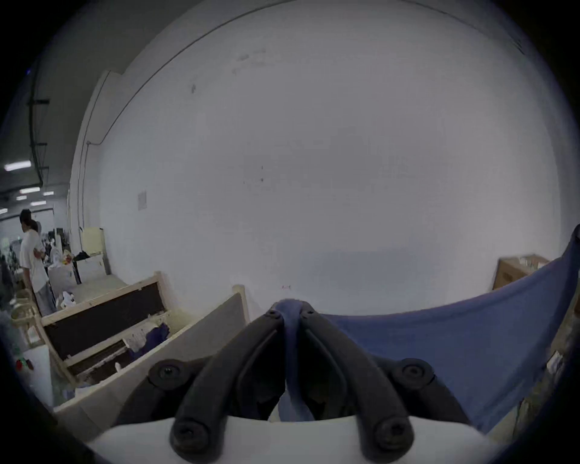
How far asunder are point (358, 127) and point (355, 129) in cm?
1.6

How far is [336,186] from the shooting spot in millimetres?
697

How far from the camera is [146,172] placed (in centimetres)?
104.7

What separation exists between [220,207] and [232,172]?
0.200 metres

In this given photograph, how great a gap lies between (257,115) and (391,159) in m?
0.677

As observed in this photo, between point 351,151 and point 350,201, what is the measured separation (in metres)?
0.219

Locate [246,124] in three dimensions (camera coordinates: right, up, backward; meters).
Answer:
(-0.227, 0.566, -0.762)

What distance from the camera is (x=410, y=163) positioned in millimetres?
581

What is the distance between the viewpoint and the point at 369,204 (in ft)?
2.194

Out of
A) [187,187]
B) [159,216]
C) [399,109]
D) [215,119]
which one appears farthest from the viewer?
[159,216]

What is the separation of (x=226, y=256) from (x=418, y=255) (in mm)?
975

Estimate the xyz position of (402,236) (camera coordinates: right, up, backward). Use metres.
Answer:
(0.486, -0.015, -0.643)

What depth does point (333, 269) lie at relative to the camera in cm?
75.5

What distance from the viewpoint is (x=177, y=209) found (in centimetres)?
98.3

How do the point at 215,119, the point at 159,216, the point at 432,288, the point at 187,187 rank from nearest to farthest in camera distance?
the point at 432,288 < the point at 215,119 < the point at 187,187 < the point at 159,216

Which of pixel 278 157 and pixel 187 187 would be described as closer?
pixel 278 157

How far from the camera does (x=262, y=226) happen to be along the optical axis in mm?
826

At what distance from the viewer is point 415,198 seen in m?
0.600

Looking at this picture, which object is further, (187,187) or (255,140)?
(187,187)

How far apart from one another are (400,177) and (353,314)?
66.8 centimetres

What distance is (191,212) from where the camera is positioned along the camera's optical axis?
3.107ft

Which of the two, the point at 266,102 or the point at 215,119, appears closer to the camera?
the point at 266,102

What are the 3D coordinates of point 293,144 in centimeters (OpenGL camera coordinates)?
(1.5, 40.6, -71.9)
